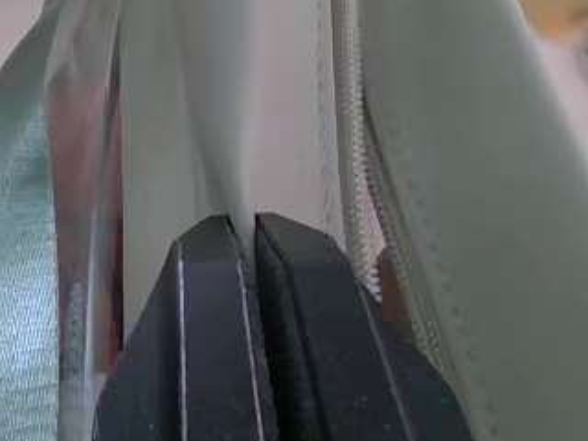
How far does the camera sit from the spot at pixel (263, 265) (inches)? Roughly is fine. 3 inches
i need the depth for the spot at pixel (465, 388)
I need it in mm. 102 millimetres
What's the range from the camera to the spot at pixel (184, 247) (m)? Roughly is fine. 0.08 metres
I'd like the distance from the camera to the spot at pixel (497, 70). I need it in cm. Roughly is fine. 12 centimetres
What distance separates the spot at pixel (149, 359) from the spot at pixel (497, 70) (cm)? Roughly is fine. 8 centimetres
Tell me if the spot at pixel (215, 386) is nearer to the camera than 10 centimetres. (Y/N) Y
